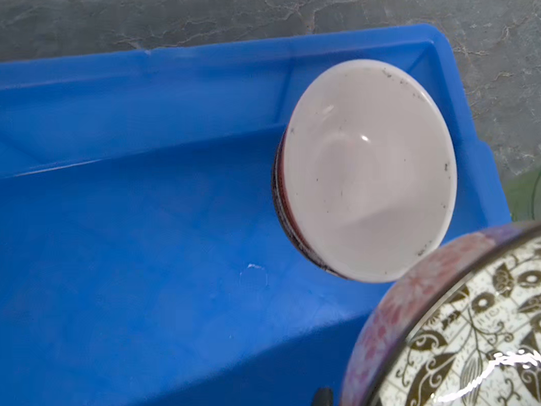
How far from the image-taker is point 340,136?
214 millimetres

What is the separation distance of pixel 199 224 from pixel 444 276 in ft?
0.69

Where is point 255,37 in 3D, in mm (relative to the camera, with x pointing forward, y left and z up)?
(298, 9, 128)

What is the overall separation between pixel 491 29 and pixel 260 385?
0.40m

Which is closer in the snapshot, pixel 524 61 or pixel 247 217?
pixel 247 217

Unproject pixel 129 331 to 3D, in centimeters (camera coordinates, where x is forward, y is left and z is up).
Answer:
(24.7, 8.9, -7.9)

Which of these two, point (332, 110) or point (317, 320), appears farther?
point (317, 320)

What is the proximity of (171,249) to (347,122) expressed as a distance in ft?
0.48

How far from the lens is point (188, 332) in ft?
0.82

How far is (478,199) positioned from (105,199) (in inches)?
9.68

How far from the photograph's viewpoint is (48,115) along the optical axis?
0.649 ft

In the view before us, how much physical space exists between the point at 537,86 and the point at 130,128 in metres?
0.40

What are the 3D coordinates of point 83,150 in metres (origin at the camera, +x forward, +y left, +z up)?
(0.246, 0.112, 0.030)

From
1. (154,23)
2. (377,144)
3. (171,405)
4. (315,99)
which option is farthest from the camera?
(154,23)

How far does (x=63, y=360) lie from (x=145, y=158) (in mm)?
129

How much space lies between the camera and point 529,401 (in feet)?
0.36

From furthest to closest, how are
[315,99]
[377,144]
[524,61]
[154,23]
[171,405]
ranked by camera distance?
[524,61]
[154,23]
[171,405]
[377,144]
[315,99]

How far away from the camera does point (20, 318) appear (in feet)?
0.80

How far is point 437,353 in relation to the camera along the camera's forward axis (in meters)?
0.12

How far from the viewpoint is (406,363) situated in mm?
115

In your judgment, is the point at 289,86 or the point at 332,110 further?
the point at 289,86

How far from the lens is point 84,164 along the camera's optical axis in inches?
10.27

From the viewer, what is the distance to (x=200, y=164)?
26.9 centimetres
